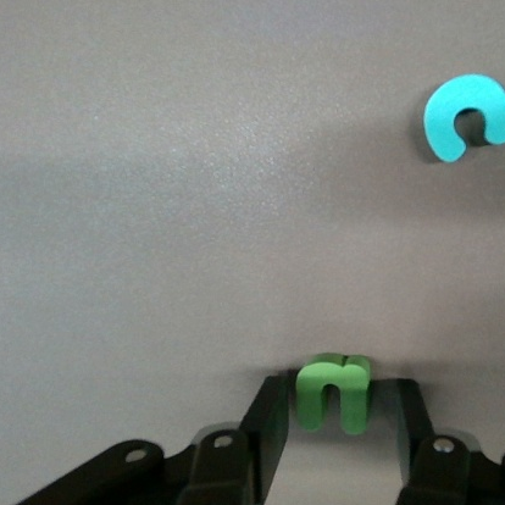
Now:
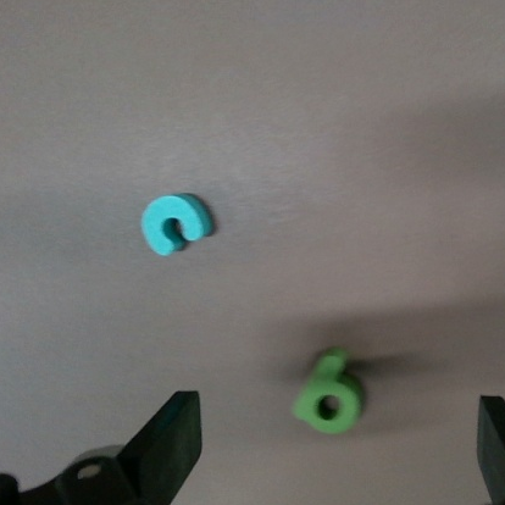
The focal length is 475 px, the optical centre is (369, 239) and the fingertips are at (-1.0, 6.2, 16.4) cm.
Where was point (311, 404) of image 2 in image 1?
out of view
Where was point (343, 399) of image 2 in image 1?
out of view
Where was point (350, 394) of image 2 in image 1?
out of view
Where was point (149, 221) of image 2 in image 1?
[437, 109]
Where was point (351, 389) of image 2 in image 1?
out of view
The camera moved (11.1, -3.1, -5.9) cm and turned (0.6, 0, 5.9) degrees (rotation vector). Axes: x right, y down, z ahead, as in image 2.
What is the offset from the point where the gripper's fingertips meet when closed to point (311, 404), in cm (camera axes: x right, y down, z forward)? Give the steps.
In image 1: out of view, so can't triangulate
Estimated depth ≈ 19.5 cm
Right of the camera = (x − centre x) × depth / focal length = (311 − 369) × 19.5 / 475 = -2.4 cm
Down from the camera = (y − centre y) × depth / focal length = (404 − 239) × 19.5 / 475 = 6.8 cm
Offset = (right, down, depth) − fingertips = (-2.4, 6.8, 19.5) − (-1.0, 6.2, 16.4) = (-1.4, 0.6, 3.1) cm
Between the fingers? no
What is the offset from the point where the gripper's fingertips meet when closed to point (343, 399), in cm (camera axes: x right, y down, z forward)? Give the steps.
In image 1: out of view, so can't triangulate
Estimated depth ≈ 19.4 cm
Right of the camera = (x − centre x) × depth / focal length = (343 − 369) × 19.4 / 475 = -1.1 cm
Down from the camera = (y − centre y) × depth / focal length = (399 − 239) × 19.4 / 475 = 6.5 cm
Offset = (right, down, depth) − fingertips = (-1.1, 6.5, 19.4) − (-1.0, 6.2, 16.4) = (-0.1, 0.3, 3.0) cm
Between the fingers? no
